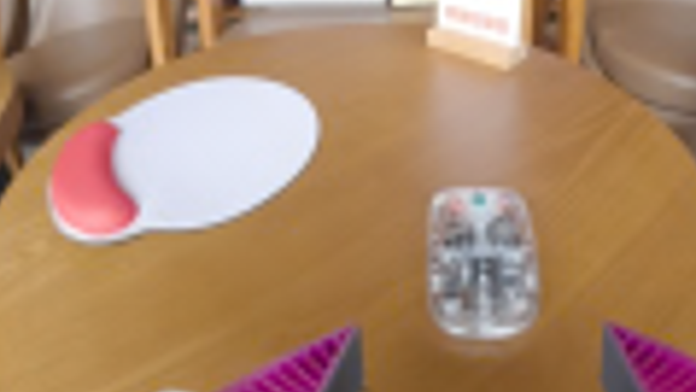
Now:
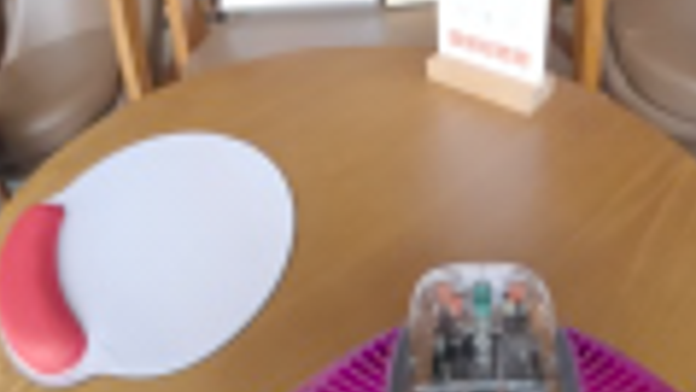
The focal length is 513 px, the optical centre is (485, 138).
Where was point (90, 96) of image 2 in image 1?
[120, 70]
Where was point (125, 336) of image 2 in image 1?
[174, 203]
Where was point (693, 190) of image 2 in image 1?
[636, 122]
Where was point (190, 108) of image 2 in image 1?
[226, 62]
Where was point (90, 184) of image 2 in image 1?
[139, 112]
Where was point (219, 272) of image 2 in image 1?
[257, 161]
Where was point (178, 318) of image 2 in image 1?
[221, 190]
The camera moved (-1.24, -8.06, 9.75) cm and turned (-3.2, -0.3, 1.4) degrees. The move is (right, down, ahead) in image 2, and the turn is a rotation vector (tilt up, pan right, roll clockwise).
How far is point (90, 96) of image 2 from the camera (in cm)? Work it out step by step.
Same point in image 1: (120, 70)
Lens distortion: too large to triangulate
Depth by eye ≈ 66.6 cm
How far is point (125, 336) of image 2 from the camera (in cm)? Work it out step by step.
Same point in image 1: (174, 203)
Lens distortion: too large to triangulate
Depth by eye ≈ 22.6 cm
